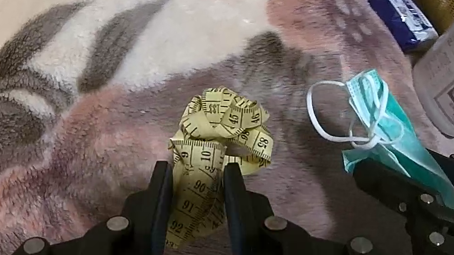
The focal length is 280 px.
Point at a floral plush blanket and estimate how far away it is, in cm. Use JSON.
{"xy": [35, 8], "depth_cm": 20.0}
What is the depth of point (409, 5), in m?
0.275
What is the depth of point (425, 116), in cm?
21.5
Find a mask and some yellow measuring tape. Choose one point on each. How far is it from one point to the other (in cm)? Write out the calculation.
Mask: at (391, 143), depth ≈ 11.7 cm
Yellow measuring tape: at (221, 122), depth ≈ 12.4 cm
Difference across the image ≈ 8.7 cm
Depth difference = 12.4 − 11.7 = 0.7 cm
Distance = √(difference across the image² + depth difference²) = √(8.7² + 0.7²) = 8.7 cm
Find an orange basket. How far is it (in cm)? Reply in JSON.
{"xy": [434, 4], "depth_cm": 27.8}
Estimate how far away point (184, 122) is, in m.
0.128
